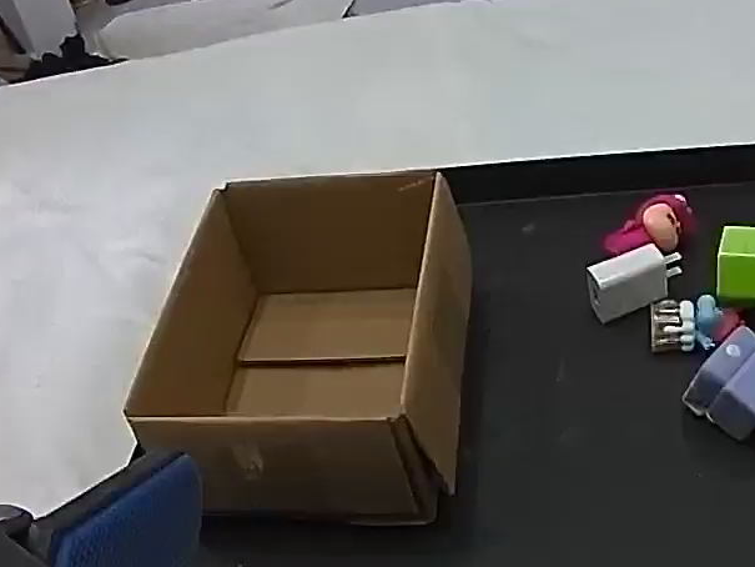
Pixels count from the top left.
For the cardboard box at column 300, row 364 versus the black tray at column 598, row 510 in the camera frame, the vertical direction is up.
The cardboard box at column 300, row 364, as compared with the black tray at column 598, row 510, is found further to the left in the image.
